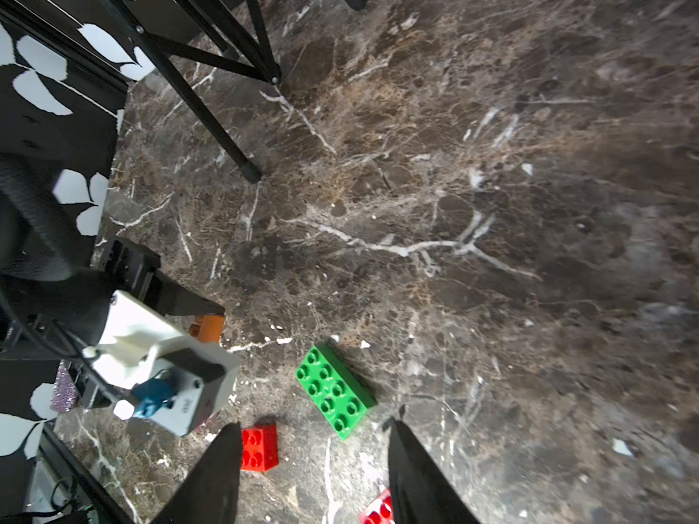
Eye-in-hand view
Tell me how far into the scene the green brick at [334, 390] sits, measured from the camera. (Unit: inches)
9.0
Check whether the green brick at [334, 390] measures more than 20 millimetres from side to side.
yes
